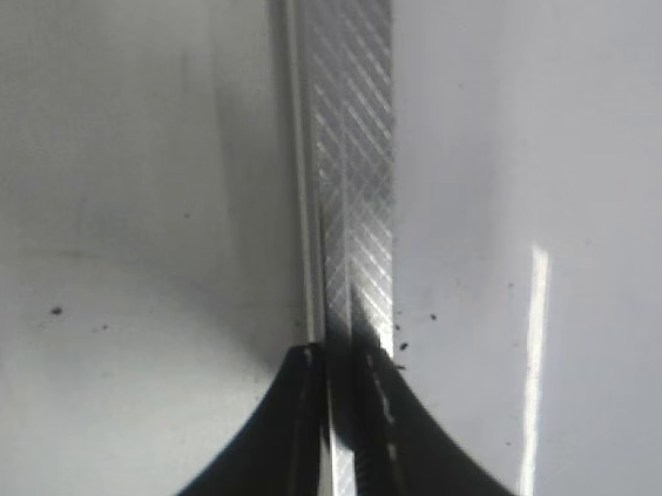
1. I'd like to know which is nearer the camera: point 92,181 or point 380,453. Tell me briefly.
Going with point 380,453.
2. I'd like to know which is nearer the camera: point 418,440 or point 194,353. Tell me briefly.
Going with point 418,440.
3. Please estimate how far point 580,324 lies from point 92,181. Tell me briefly.
Somewhere around 113mm.
4. How far is point 637,232 away from point 531,153? Tell me briefly.
approx 36mm
5. At what distance from the camera does point 531,153 appear? Tell me briefly.
Approximately 123mm.
6. What's the distance to point 637,232 from the camera position? Tell me briefly.
That's 137mm.
